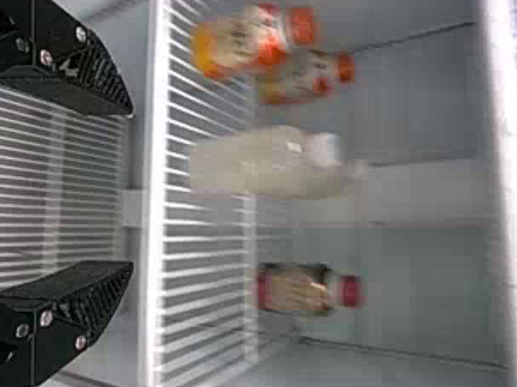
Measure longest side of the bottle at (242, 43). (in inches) 5.2in
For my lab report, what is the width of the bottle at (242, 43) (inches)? 2.3in
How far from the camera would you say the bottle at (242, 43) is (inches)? 14.7in
